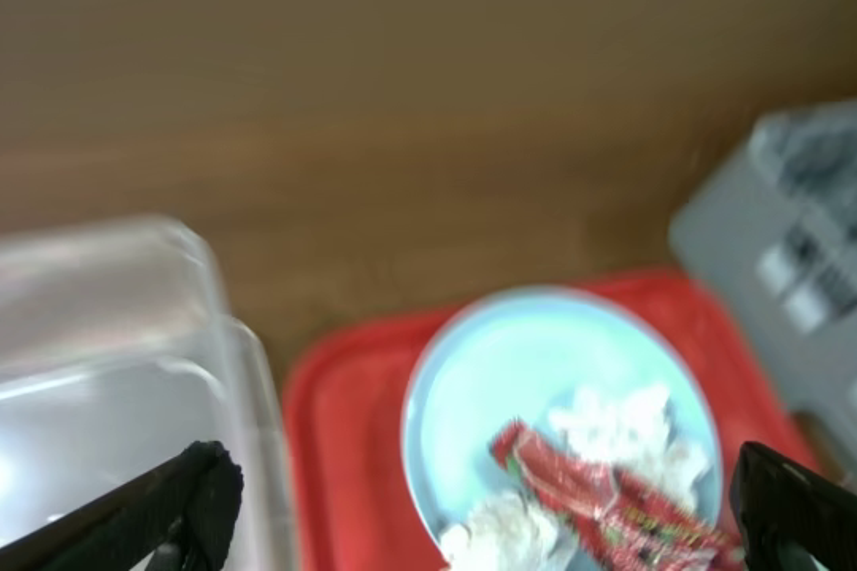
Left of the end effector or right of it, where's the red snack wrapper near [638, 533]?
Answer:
right
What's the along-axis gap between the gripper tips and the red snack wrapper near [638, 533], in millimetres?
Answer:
approx. 109 millimetres
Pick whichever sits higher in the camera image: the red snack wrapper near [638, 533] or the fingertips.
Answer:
the fingertips
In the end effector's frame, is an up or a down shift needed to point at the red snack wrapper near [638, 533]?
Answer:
down
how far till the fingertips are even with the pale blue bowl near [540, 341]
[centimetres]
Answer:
approx. 21.4 centimetres
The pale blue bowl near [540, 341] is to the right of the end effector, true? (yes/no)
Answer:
yes
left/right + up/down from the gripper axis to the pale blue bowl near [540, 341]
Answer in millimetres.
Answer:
right 35 millimetres, down 107 millimetres
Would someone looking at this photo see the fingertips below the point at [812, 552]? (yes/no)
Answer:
no
